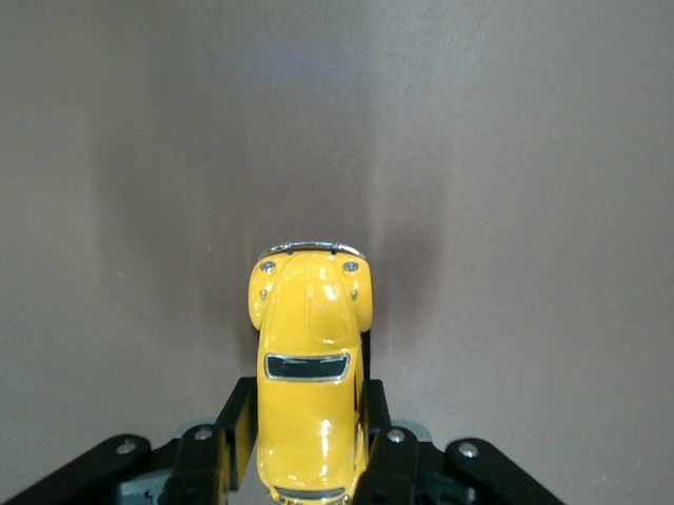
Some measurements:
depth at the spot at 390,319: 17 centimetres.
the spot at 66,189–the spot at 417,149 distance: 14 centimetres.
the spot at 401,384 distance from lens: 17 centimetres.
